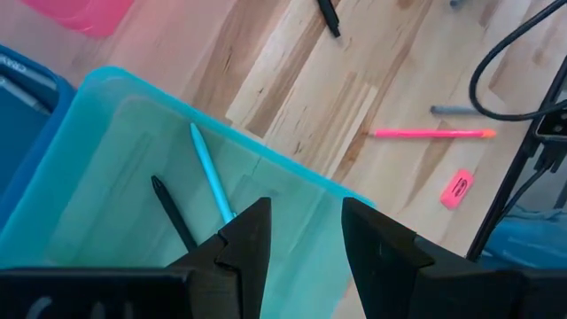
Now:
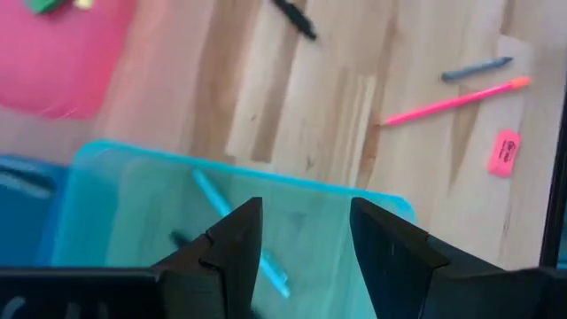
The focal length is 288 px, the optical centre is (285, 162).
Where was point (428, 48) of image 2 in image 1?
[428, 79]
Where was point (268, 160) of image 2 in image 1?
[262, 135]
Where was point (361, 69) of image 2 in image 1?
[367, 78]
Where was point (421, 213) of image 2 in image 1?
hidden
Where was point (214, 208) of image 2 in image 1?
[202, 165]
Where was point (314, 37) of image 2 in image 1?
[336, 34]
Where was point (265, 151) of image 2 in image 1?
[261, 125]
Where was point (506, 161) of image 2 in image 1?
[456, 196]
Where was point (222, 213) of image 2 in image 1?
[206, 171]
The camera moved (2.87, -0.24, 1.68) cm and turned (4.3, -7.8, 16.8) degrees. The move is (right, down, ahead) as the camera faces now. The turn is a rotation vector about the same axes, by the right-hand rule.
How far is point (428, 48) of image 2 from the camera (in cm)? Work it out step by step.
Same point in image 1: (428, 79)
Lens distortion: small
Without the rotation = (428, 79) rotated by (-4.3, 7.8, -16.8) degrees = (446, 51)
Shift in x = 446 − 428 = 18 px
Pixels from centre = 446 − 285 = 161 px
Depth = (focal length × move right − pixels from centre × move ahead) ÷ shift = (288 × 2.87 − 161 × 1.68) ÷ 18 = (826.56 − 270.48) ÷ 18 = 556.08 ÷ 18 = 30.9 cm
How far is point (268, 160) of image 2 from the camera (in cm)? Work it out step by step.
Same point in image 1: (262, 135)
Lens distortion: small
Without the rotation = (262, 135) rotated by (-4.3, 7.8, -16.8) degrees = (297, 159)
Shift in x = 297 − 268 = 29 px
Pixels from centre = 297 − 285 = 12 px
Depth = (focal length × move right − pixels from centre × move ahead) ÷ shift = (288 × 2.87 − 12 × 1.68) ÷ 29 = (826.56 − 20.16) ÷ 29 = 806.4 ÷ 29 = 27.8 cm
